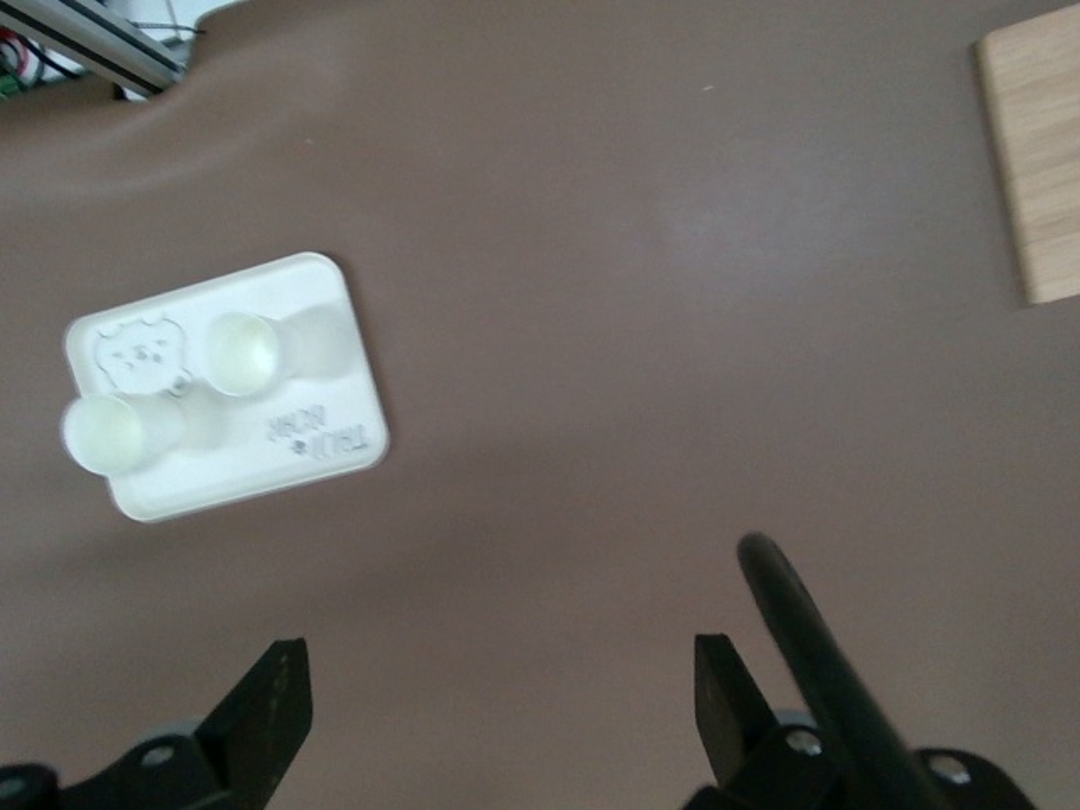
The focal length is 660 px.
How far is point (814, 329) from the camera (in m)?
0.612
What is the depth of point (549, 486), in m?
0.655
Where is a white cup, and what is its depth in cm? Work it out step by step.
Pixel: (113, 431)
Edges: (124, 395), (124, 471)
Size in the image = 471 - 395 = 76 px
True size ~ 7.1 cm
Distance from the camera = focal length * true size / size in the image = 660 * 7.1 / 76 = 61.7 cm
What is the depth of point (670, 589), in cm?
65.5
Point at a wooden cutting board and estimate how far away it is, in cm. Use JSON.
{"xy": [1030, 59], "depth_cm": 55.3}
